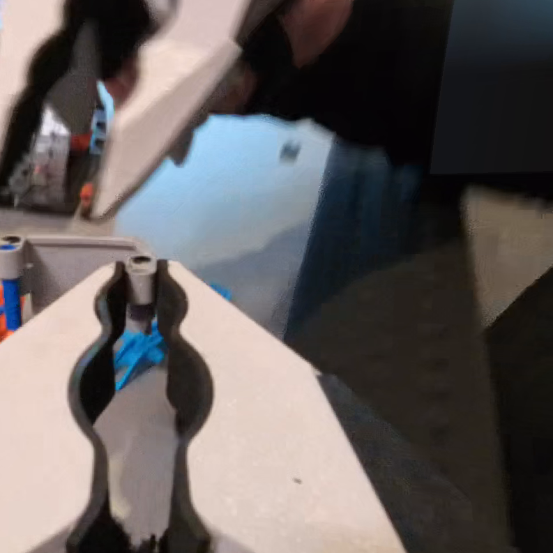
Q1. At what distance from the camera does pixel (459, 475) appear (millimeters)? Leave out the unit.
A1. 251

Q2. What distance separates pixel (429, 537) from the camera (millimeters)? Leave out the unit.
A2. 72

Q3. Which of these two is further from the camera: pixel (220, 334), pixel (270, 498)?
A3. pixel (220, 334)

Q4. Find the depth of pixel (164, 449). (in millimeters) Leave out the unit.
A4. 249

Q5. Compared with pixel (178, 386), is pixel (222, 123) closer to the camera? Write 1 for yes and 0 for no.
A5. 0

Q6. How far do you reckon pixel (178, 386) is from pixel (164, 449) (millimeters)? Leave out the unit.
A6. 160

